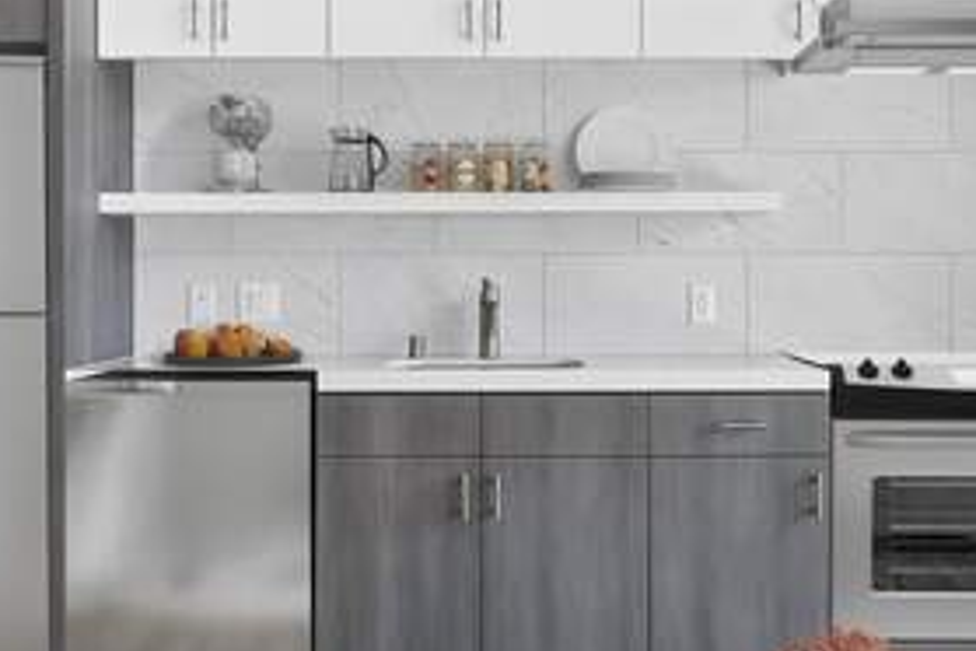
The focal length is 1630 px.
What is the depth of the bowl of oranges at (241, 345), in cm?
419.9
